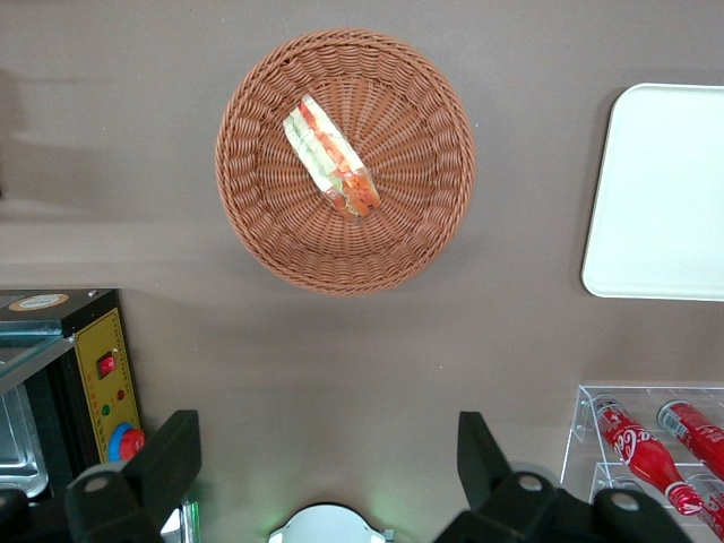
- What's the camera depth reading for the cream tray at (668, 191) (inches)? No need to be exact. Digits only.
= 22
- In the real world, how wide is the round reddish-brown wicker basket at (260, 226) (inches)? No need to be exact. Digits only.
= 11
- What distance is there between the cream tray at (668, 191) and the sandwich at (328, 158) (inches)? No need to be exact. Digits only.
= 17
